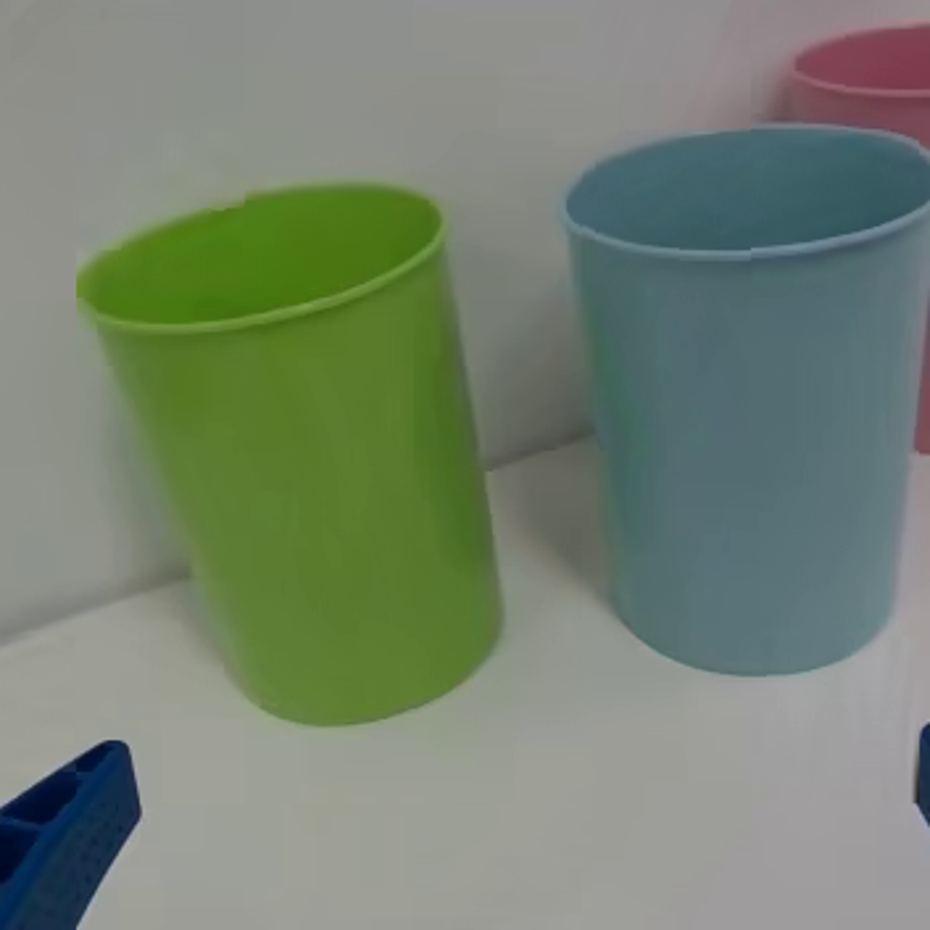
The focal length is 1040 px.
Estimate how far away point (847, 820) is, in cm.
43.2
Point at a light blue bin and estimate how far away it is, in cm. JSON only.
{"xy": [754, 404], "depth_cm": 42.2}
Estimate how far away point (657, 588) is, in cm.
50.6
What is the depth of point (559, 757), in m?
0.48
